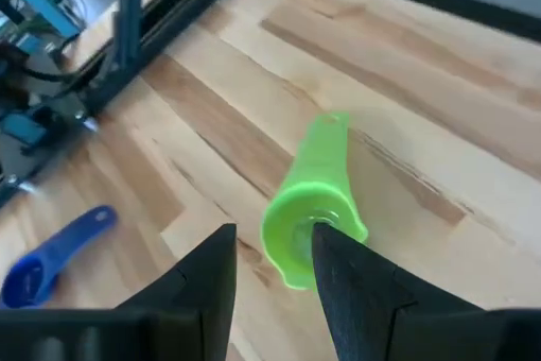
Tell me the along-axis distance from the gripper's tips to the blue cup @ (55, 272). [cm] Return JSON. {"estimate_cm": 17.3}
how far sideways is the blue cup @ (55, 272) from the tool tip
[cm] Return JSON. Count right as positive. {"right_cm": -19.0}
